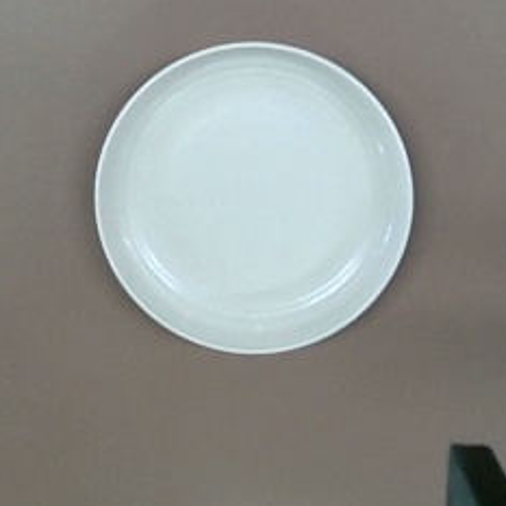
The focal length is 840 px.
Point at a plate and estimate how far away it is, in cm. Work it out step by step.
Pixel: (255, 176)
Edges: (96, 197), (411, 197)
Size in pixels = 411 - 96 = 315 px
True size: about 19.8 cm
Distance from the camera = focal length * true size / size in pixels = 840 * 19.8 / 315 = 52.8 cm
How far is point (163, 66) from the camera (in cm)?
53.5
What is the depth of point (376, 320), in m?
0.557
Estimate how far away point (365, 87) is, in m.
0.534
